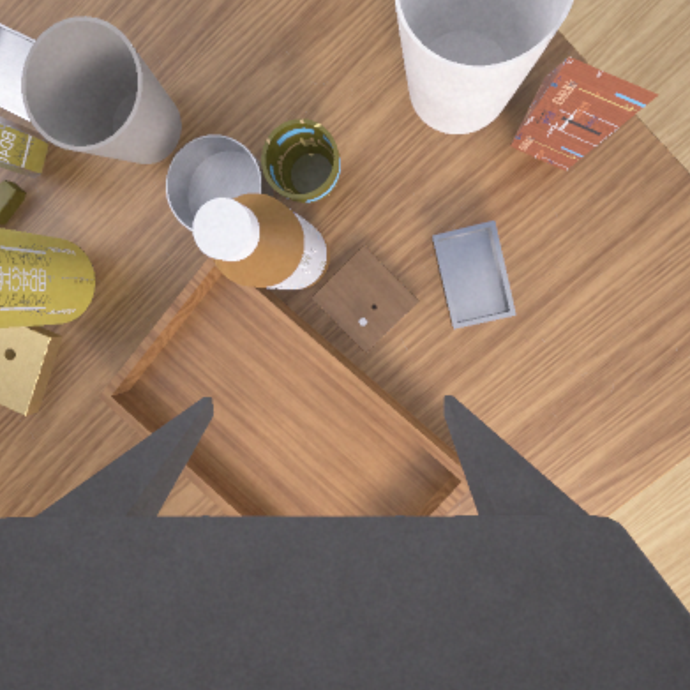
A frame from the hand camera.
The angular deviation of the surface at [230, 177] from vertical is 90 degrees.
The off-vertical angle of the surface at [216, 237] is 90 degrees.
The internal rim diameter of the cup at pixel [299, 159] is 5 cm.
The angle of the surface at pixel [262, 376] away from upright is 90 degrees.
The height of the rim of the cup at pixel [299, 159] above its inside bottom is 4 cm.
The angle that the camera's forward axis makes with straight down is 10 degrees.
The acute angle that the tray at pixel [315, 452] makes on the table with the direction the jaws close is 41 degrees.
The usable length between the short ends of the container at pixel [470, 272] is 6 cm.
